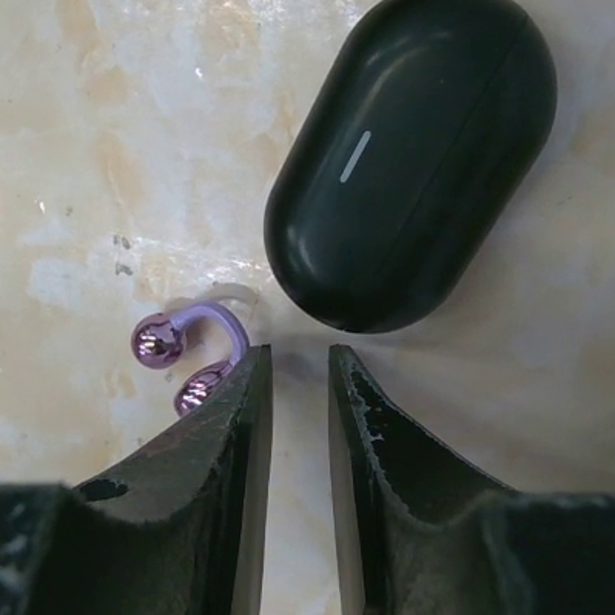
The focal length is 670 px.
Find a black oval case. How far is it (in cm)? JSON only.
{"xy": [429, 124], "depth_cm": 11.0}
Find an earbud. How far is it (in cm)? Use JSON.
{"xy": [161, 329], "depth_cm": 15.3}
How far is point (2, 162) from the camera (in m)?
0.159
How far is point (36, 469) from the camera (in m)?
0.184
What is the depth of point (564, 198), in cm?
13.1
